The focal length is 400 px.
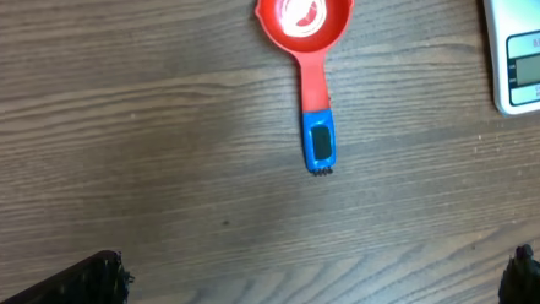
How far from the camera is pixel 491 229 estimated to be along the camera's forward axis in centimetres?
31.7

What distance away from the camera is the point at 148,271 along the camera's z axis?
31.8 centimetres

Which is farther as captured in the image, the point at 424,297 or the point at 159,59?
the point at 424,297

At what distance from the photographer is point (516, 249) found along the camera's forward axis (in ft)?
1.050

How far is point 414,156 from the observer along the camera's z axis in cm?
30.9

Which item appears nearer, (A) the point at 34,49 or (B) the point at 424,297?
(A) the point at 34,49

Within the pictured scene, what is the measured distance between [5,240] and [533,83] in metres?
0.413

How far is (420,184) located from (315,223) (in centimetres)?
9.1

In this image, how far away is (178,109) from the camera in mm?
304

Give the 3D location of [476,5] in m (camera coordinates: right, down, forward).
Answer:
(0.165, -0.117, 0.295)

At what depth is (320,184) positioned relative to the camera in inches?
12.25

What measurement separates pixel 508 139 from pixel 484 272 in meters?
0.115

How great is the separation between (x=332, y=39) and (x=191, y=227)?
174 millimetres

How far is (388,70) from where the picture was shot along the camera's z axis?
0.988 ft

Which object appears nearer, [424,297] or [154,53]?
[154,53]

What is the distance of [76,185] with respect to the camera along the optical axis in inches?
12.18

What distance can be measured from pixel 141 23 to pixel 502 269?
0.350 meters

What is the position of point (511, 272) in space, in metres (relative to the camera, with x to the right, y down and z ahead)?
(0.057, 0.029, 0.088)

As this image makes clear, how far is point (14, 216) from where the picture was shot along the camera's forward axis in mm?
312

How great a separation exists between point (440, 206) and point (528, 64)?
5.18 inches

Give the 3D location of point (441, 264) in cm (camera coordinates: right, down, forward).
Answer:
(14.3, 9.4, 32.0)
